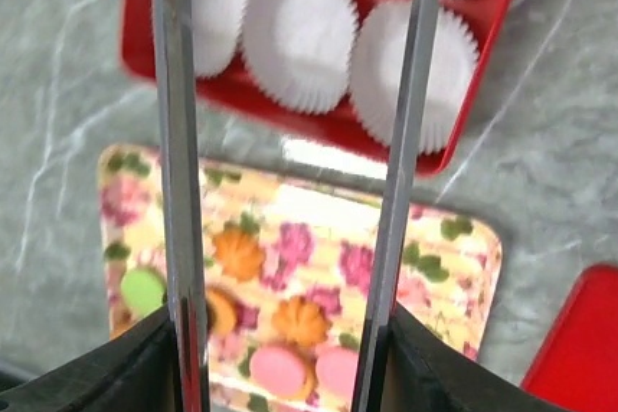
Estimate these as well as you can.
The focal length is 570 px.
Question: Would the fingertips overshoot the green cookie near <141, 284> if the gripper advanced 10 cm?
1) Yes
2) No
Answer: 2) No

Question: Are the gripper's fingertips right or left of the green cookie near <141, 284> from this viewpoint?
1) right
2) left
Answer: 1) right

